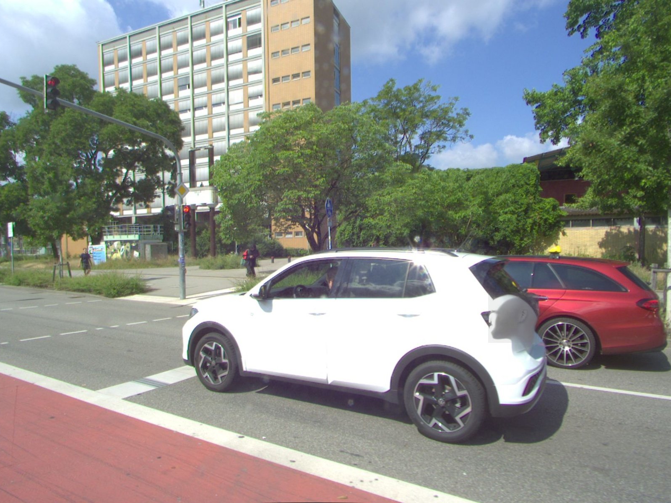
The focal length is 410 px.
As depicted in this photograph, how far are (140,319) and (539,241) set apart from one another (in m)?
23.5

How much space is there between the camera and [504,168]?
26150mm

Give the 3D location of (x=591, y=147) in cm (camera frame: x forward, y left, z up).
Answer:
(751, -446, 173)

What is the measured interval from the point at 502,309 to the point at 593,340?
3.04 meters

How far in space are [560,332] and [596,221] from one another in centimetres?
2287

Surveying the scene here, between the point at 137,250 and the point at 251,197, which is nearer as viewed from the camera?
the point at 251,197

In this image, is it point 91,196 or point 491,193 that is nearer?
point 491,193

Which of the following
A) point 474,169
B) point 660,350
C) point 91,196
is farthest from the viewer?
point 91,196

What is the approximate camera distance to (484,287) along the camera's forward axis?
346 centimetres

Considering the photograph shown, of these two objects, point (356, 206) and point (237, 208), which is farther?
point (356, 206)

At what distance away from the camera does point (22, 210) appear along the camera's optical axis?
38.1 metres

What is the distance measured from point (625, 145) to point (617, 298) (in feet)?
13.0

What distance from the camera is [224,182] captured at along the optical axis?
16891mm

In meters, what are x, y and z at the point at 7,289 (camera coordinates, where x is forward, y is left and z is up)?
(18.75, 15.69, -1.74)

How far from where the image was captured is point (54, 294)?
16.3 m

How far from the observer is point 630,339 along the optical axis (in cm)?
542

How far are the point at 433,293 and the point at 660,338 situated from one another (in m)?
3.71

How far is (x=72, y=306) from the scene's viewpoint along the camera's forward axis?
12.4m

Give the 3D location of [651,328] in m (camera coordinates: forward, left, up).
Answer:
(5.32, -3.89, -0.91)

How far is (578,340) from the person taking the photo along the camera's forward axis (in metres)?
5.65

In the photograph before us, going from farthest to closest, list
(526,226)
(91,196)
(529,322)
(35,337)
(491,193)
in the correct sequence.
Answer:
(91,196)
(526,226)
(491,193)
(35,337)
(529,322)

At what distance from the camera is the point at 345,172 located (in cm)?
2090

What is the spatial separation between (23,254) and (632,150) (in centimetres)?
7234
